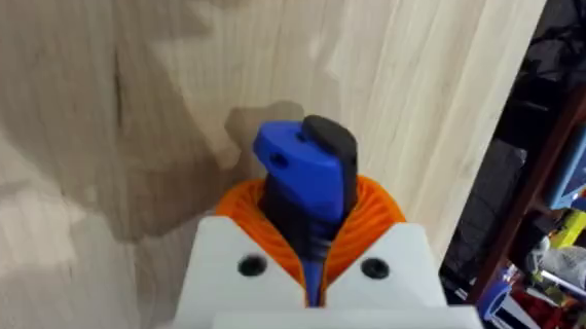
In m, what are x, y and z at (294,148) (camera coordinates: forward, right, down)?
(0.161, 0.001, -0.007)

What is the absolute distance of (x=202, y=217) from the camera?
19.4 centimetres

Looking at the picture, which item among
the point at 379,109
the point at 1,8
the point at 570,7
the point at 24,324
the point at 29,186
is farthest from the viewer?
the point at 570,7

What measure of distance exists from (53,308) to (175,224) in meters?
0.062

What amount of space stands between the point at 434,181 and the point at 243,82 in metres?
0.214

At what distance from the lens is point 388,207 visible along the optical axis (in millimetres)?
152

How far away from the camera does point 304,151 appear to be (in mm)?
161

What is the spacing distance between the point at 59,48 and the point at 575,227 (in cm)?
114.3

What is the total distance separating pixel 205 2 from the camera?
0.147 meters

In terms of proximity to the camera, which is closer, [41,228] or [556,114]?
[41,228]

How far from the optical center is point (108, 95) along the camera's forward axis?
0.467ft

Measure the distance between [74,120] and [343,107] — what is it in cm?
13.5

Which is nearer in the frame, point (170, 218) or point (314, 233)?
point (314, 233)

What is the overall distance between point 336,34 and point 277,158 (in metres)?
0.074

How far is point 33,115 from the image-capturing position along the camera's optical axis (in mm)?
132

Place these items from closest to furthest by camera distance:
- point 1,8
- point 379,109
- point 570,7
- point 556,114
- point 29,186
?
1. point 1,8
2. point 29,186
3. point 379,109
4. point 556,114
5. point 570,7

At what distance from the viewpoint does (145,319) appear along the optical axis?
20.5cm

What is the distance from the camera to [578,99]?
760 millimetres

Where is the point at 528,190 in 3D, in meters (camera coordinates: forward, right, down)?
(0.840, 0.536, 0.060)

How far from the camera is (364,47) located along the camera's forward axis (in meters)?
0.204

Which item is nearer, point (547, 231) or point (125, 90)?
point (125, 90)

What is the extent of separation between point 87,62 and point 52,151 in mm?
36

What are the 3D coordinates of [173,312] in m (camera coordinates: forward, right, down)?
(0.214, -0.068, 0.084)
